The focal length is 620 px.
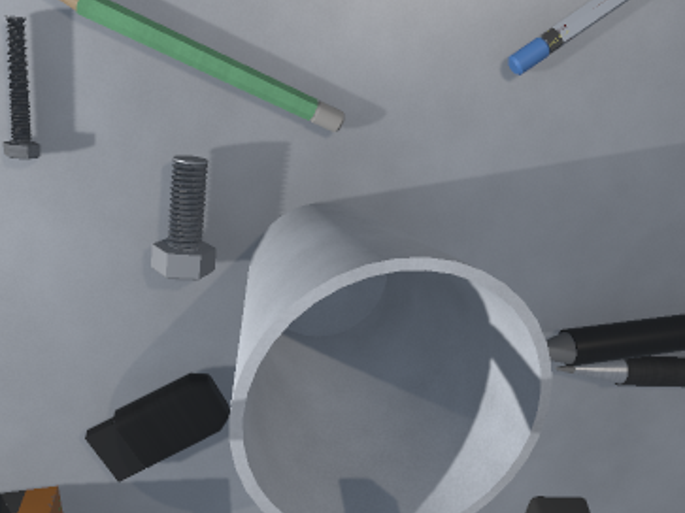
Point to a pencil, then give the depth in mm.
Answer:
(191, 51), 196 mm

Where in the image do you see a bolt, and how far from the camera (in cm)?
(185,225), 20.6 cm

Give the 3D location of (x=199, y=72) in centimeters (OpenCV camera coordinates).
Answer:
(-4.8, -6.1, 20.6)

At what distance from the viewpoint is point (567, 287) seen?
266 mm

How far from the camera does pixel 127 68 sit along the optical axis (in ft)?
0.658

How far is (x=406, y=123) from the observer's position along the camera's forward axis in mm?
227

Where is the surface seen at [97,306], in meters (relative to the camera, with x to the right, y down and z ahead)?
(-0.089, 0.018, 0.224)

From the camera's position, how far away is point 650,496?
0.320 m

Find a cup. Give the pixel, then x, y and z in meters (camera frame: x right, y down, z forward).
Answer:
(378, 381), at (0.013, 0.044, 0.214)

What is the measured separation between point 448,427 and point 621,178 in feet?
0.451

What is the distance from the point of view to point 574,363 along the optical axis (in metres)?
0.261

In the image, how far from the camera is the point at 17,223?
0.209 meters

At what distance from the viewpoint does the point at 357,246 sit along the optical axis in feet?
0.495

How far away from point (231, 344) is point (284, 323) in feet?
0.371

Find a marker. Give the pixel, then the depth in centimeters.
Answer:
(668,334), 26.7 centimeters

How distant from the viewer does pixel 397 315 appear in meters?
0.229

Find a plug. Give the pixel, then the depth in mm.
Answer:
(159, 425), 231 mm

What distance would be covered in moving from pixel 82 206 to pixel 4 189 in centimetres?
2.4
